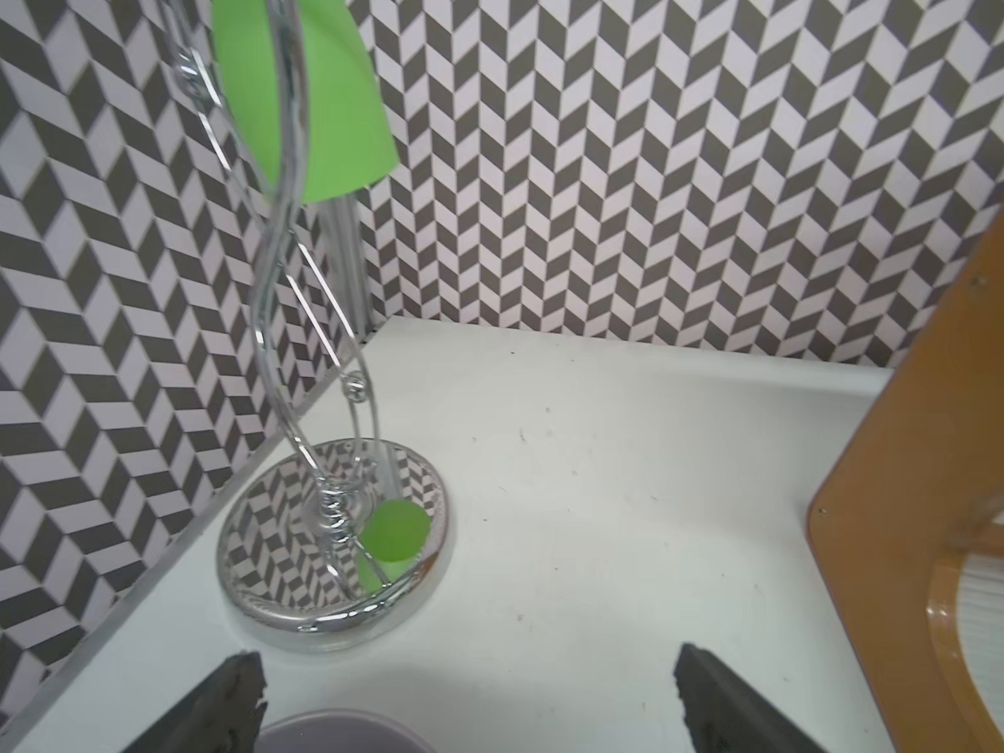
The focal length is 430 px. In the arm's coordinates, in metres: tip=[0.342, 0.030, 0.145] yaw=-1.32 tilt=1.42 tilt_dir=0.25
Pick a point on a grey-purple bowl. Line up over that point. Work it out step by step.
Grey-purple bowl: at (340, 744)
Going straight down, the gripper lands: below the picture
Gap right in the picture ~ -0.041 m
Gap up in the picture ~ 0.018 m
Picture right, in the arm's axes = (cos(yaw), sin(yaw)) = (cos(-1.32), sin(-1.32)) = (0.248, -0.969)
Picture up, in the arm's axes = (-sin(yaw), cos(yaw)) = (0.969, 0.248)
Move = gap right * picture right + gap up * picture up = -0.041 * (0.248, -0.969) + 0.018 * (0.969, 0.248) = (0.007, 0.044) m
Target = tip + move = (0.342, 0.030) + (0.007, 0.044) = (0.349, 0.074) m
Distance to move = sqrt(0.007**2 + 0.044**2) = 0.045 m
Lined up to begin with (within 0.02 m)? 0.045 >= 0.02, so no
